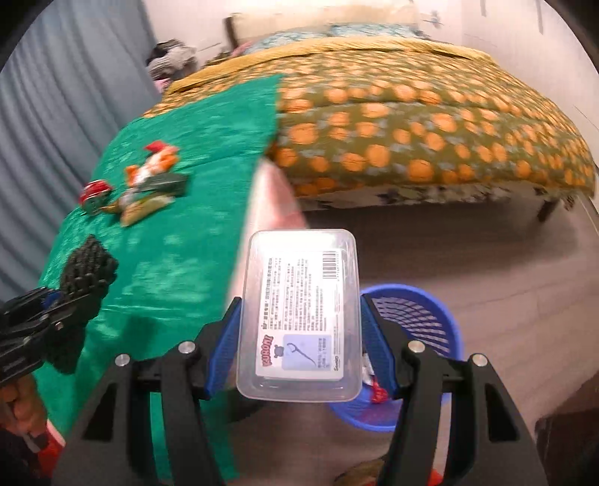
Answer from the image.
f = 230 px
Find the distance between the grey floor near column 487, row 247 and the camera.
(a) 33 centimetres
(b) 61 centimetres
(b)
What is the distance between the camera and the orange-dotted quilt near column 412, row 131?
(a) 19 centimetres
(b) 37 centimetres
(b)
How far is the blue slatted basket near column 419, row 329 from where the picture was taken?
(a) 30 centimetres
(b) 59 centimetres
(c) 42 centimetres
(c)
